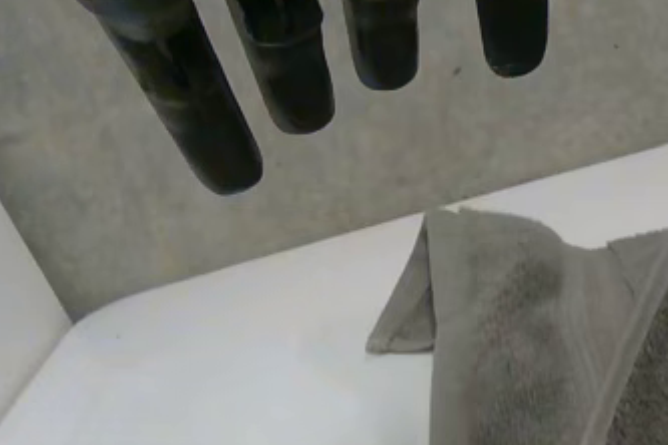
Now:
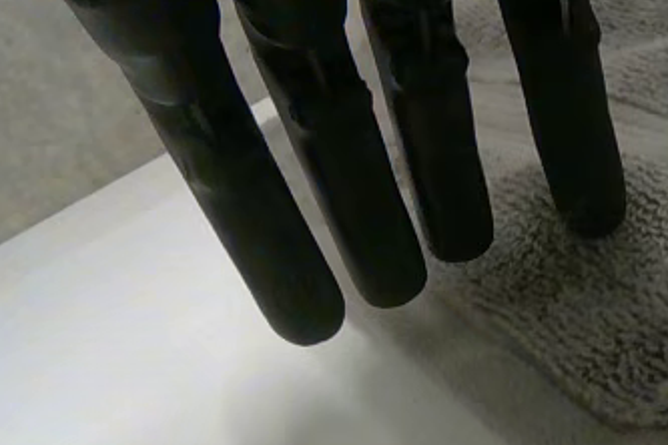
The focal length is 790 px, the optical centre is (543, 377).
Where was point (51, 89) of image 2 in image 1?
[330, 152]
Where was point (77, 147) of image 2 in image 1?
[335, 198]
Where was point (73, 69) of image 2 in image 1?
[351, 140]
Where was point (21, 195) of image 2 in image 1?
[282, 225]
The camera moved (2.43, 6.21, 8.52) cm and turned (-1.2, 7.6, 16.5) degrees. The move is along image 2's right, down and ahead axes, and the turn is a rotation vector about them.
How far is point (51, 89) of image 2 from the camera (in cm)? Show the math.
Same point in image 1: (330, 152)
Lens distortion: too large to triangulate
Depth by eye: about 50.5 cm
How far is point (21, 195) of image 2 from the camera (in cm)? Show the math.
Same point in image 1: (282, 225)
Lens distortion: too large to triangulate
Depth by eye: about 52.1 cm
